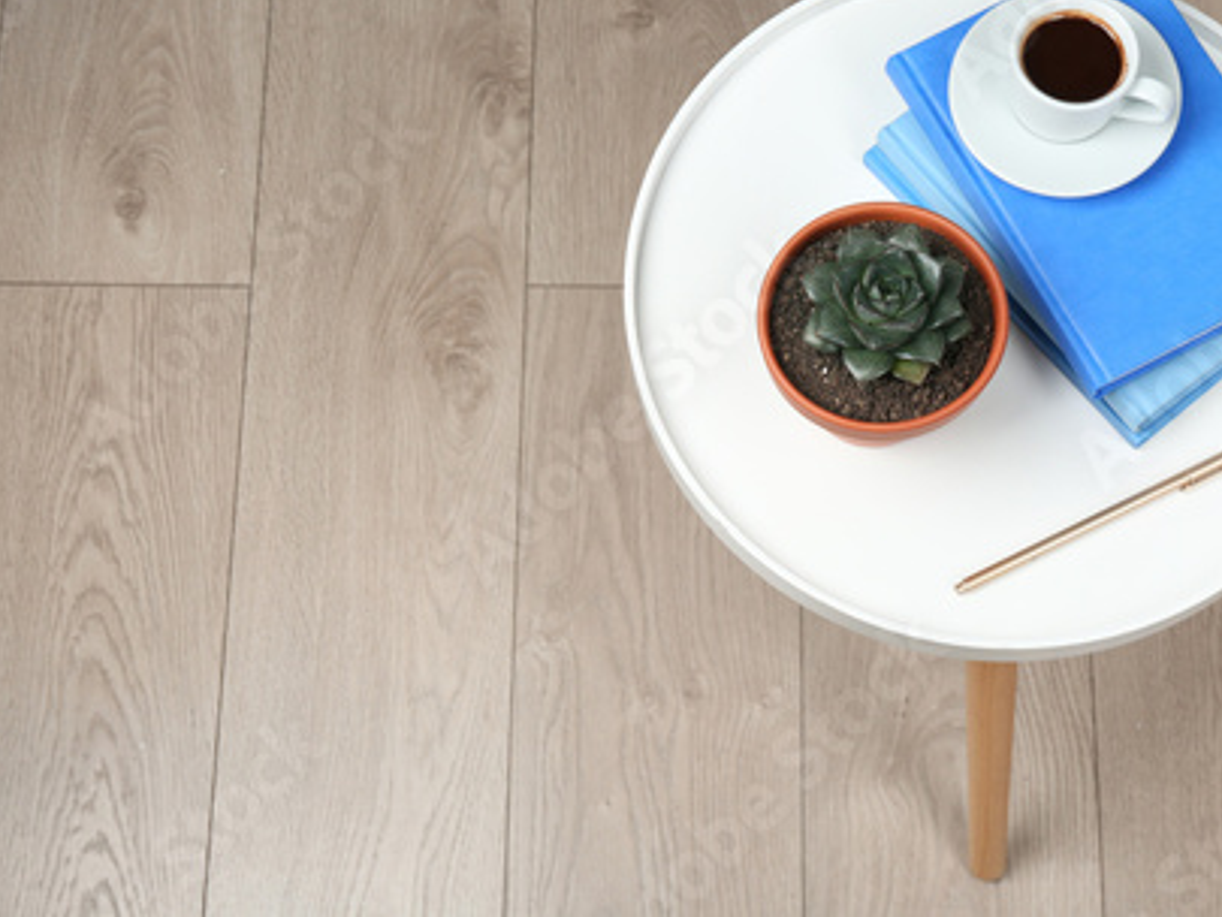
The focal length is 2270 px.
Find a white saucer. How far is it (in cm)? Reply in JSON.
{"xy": [1036, 152], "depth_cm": 110.3}
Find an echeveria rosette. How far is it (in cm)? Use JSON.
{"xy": [885, 303], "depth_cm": 103.5}
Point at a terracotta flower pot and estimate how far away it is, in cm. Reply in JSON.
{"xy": [891, 218], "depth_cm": 108.7}
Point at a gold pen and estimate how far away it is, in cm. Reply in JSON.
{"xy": [1099, 520], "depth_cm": 110.2}
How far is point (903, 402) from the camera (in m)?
1.07
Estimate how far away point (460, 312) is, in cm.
152.1
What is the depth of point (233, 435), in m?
1.50
